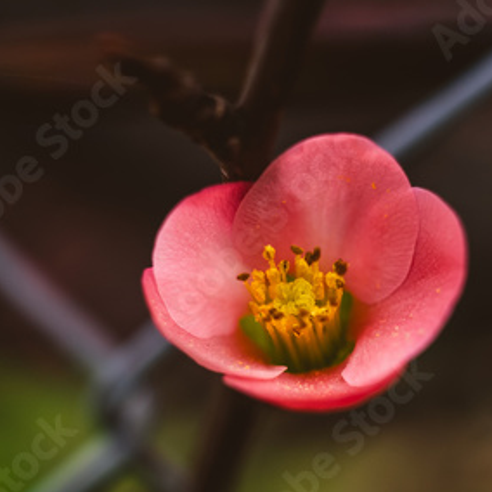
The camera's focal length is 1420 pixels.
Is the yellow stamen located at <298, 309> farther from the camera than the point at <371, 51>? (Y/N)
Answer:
N
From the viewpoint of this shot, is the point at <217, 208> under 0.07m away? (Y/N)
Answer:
N
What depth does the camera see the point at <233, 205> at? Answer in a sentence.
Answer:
It's 0.145m away.
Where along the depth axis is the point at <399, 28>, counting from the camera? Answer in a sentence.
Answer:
Its depth is about 0.206m.
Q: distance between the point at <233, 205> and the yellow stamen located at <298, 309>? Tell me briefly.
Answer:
About 0.021m, straight-line.
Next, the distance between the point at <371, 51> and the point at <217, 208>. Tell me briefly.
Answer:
~0.066m
